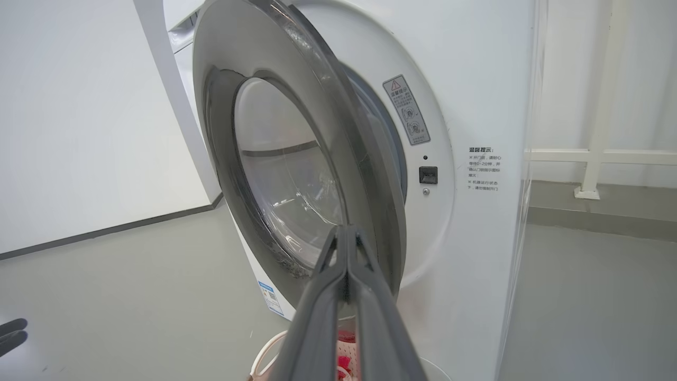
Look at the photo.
> If you measured from the camera, would point <597, 246> or point <296, 39> be closer?
Point <296, 39>
> What's the distance between point <108, 156> and the warning sticker at <406, 110> in millimeters?
1536 mm
> Point <597, 246> to point <66, 109>, how far in millimeters?
2145 mm
> The warning sticker at <406, 110> or point <108, 156>, which one's closer?
The warning sticker at <406, 110>
> Checking: how far is point <67, 142> from point <506, 64> in millimeters?
1714 mm
> Does point <66, 109> fall at a range of less than 2000 mm from the camera? Yes or no?
Yes
> what is distance of point <67, 142> to the camera
[millimeters]
1180 mm
> Point <290, 210> is how far from the camera in millimeters?
536 mm
